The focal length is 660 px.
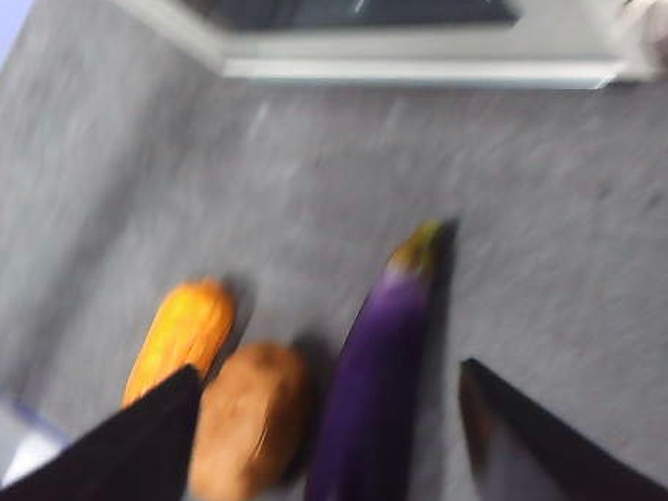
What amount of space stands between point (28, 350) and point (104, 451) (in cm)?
55.0

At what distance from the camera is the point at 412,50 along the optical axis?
0.373 metres

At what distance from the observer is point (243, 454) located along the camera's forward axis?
351 mm

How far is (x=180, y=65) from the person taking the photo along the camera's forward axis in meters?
0.588

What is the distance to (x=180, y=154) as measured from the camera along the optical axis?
54.6cm

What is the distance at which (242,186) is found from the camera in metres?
0.488

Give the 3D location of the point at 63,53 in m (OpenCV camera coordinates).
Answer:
(-0.302, -0.221, 0.732)

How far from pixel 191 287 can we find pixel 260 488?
0.468 feet

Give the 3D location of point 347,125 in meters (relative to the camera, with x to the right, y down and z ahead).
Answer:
(0.009, -0.085, 0.446)

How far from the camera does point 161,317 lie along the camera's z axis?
0.436 metres

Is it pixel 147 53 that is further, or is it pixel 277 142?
pixel 147 53

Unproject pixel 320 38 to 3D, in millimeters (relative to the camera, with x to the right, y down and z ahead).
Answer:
(-9, -130, 400)

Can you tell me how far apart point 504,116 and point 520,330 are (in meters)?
0.125

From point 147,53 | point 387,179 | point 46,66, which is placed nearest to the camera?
point 387,179

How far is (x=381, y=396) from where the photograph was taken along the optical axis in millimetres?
332

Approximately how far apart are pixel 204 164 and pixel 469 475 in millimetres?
314

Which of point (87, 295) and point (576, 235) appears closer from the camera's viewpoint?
point (576, 235)

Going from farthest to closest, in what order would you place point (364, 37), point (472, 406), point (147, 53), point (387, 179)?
point (147, 53) > point (387, 179) > point (364, 37) > point (472, 406)

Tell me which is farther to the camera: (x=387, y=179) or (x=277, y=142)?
(x=277, y=142)

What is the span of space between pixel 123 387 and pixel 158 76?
284 mm

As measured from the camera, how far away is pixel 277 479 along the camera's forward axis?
0.371 metres

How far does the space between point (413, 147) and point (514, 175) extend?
7.1cm

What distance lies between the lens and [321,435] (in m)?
0.337
